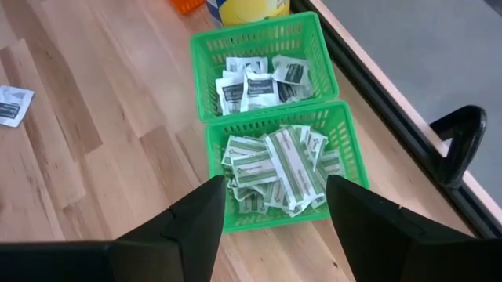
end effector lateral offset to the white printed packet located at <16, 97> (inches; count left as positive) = 13.8
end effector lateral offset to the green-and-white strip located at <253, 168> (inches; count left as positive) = 0.5
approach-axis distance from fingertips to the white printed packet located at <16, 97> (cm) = 25.9
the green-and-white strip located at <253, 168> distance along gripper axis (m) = 0.146
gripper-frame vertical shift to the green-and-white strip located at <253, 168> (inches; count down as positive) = 2.6
